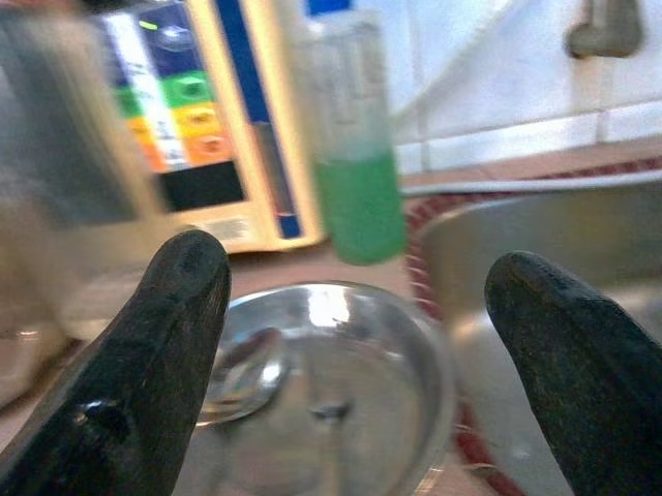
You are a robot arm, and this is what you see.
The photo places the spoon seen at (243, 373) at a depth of 8.7 inches.
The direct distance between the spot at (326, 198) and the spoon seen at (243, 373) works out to 5.5 inches.
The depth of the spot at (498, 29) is 15.9 inches.
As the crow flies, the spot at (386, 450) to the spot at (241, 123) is 8.4 inches.
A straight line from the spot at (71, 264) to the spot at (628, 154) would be 19.5 inches long.
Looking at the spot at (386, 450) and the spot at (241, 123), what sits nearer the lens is the spot at (386, 450).
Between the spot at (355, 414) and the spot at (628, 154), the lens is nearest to the spot at (355, 414).
